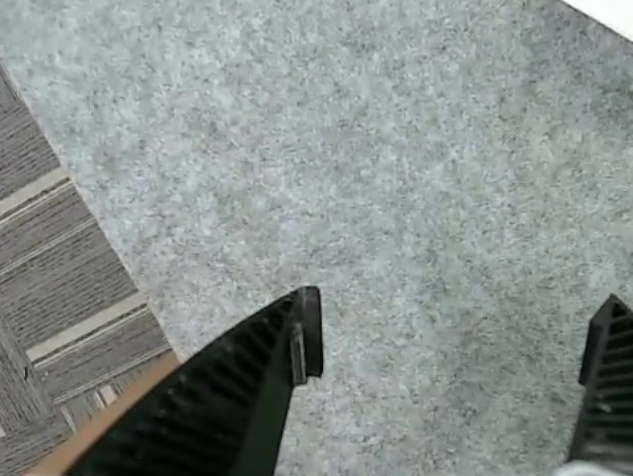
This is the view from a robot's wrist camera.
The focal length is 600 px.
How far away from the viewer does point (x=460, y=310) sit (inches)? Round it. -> 8 inches
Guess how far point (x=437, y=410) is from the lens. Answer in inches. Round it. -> 8 inches
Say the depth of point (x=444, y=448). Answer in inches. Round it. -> 8 inches
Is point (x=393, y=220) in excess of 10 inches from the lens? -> no
